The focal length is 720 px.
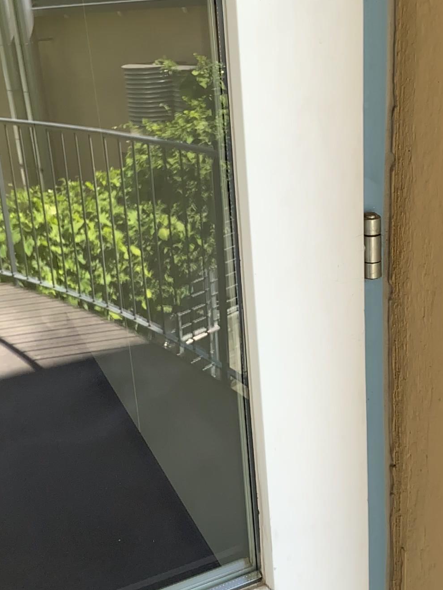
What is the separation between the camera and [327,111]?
660mm

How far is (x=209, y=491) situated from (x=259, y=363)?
149cm

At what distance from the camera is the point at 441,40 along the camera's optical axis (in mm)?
614

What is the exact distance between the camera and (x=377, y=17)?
67 cm

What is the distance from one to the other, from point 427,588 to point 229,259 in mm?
449

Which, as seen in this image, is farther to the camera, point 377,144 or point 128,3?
point 128,3

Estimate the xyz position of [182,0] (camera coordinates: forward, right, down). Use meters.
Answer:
(1.53, -0.09, -0.64)

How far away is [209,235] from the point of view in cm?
165

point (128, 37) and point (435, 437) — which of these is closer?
point (435, 437)

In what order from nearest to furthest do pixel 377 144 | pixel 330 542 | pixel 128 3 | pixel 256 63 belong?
pixel 256 63 < pixel 377 144 < pixel 330 542 < pixel 128 3

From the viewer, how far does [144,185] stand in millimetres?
1845

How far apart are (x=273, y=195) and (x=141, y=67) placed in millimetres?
1262

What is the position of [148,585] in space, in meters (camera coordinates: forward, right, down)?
(0.92, -0.09, 0.36)

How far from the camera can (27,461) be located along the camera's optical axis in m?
2.71

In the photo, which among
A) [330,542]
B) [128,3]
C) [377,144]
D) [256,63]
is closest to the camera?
[256,63]

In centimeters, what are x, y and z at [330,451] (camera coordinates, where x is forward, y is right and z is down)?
(80, 12, 17)

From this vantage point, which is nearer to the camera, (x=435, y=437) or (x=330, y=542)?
(x=435, y=437)

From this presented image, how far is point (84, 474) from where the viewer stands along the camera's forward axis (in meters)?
2.59

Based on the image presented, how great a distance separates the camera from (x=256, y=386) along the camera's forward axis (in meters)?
0.74

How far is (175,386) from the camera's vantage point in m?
2.12

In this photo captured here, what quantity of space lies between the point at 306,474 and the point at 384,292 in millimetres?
215

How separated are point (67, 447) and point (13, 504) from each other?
319mm

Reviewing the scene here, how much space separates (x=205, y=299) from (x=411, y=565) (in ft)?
3.46
